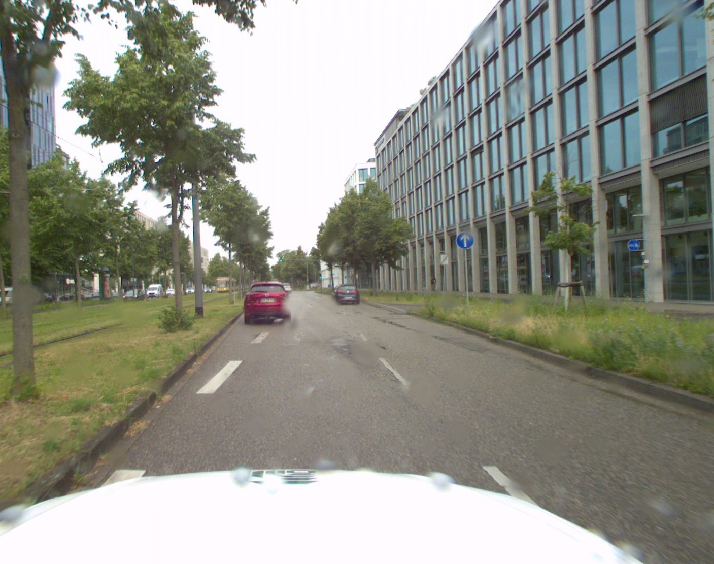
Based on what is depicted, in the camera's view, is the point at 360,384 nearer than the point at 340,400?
No

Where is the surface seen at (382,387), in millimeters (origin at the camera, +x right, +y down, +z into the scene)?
(305, 1499, 7291)

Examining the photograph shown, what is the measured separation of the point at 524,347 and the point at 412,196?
205 ft

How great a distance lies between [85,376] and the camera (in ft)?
22.8

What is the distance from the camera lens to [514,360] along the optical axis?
990cm

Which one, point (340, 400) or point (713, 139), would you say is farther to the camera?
point (713, 139)

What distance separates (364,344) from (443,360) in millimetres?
2775

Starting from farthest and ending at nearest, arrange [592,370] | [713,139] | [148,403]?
[713,139] → [592,370] → [148,403]

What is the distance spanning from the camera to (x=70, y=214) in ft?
99.4

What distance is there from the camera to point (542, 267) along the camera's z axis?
40610 mm

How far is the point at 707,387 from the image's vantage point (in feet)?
21.9

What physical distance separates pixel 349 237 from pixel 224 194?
1753 cm

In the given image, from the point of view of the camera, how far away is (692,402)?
260 inches

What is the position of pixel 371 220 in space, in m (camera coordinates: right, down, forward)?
(0.85, -5.24, 43.54)

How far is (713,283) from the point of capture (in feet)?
92.9

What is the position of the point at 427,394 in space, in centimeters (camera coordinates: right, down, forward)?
(86, 149, 685)

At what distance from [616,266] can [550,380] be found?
33.3 metres

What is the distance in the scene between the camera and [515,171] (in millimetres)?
44422

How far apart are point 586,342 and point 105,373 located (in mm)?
8090

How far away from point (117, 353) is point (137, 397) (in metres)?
4.51

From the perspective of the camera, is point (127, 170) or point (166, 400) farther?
point (127, 170)

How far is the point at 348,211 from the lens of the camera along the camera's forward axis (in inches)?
2165

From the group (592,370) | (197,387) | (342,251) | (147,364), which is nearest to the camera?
(197,387)
